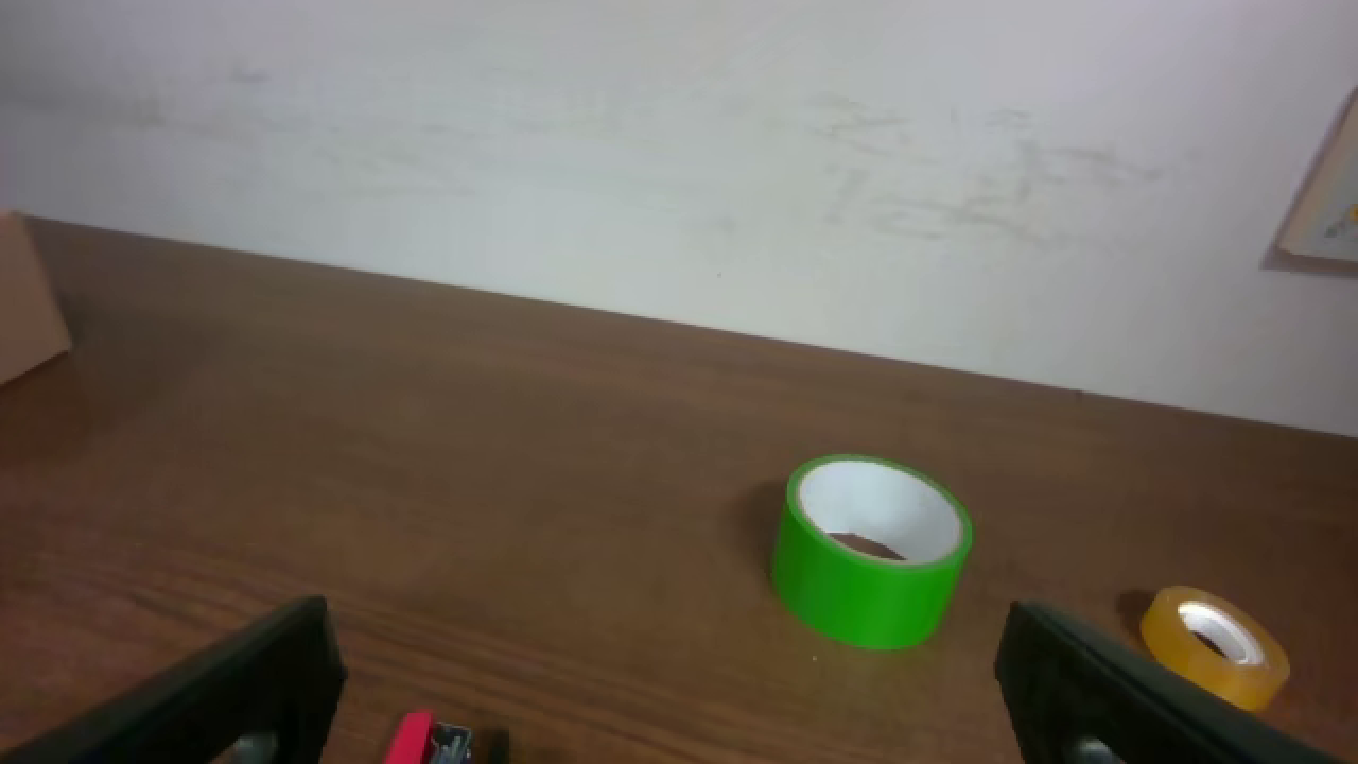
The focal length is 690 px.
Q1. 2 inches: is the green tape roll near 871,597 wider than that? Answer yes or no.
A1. Yes.

